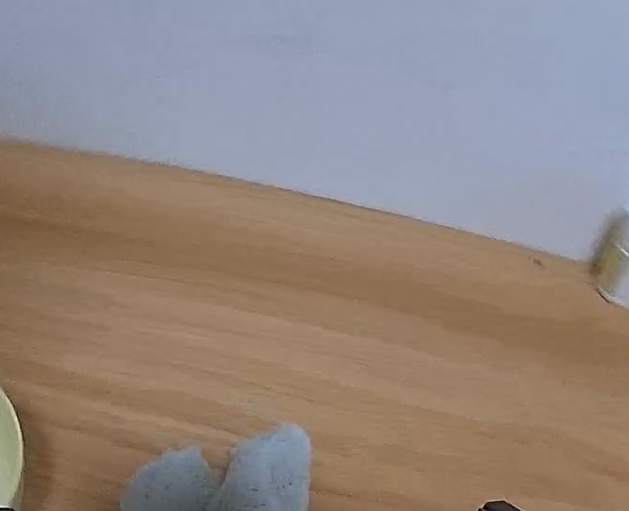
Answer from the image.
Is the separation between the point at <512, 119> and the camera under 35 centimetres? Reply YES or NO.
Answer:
NO
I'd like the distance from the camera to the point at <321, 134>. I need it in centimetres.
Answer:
47.1 centimetres
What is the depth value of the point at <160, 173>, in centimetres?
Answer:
49.9 centimetres
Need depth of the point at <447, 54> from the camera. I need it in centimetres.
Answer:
42.1 centimetres
